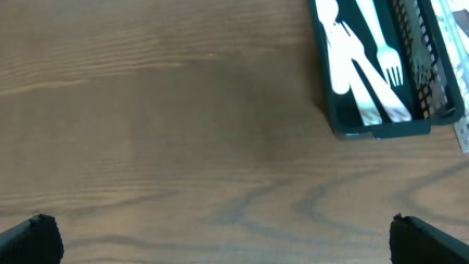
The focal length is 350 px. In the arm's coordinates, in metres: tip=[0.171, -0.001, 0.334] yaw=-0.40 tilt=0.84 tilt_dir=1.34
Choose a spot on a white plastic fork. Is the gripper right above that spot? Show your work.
White plastic fork: pixel (388, 55)
Going straight down, the gripper lands at: (272, 244)
Error right in the picture ≈ 0.159 m
Error up in the picture ≈ 0.226 m
Picture right, in the arm's axes = (cos(yaw), sin(yaw)) = (cos(-0.40), sin(-0.40)) = (0.921, -0.389)
Picture up, in the arm's axes = (-sin(yaw), cos(yaw)) = (0.389, 0.921)
Move = error right × picture right + error up × picture up = 0.159 × (0.921, -0.389) + 0.226 × (0.389, 0.921) = (0.234, 0.146) m
Goal = tip + move = (0.171, -0.001) + (0.234, 0.146) = (0.405, 0.145) m
Distance to move = √(0.234² + 0.146²) = 0.276 m
Lined up (within 0.02 m)? 0.276 ≥ 0.02, so no
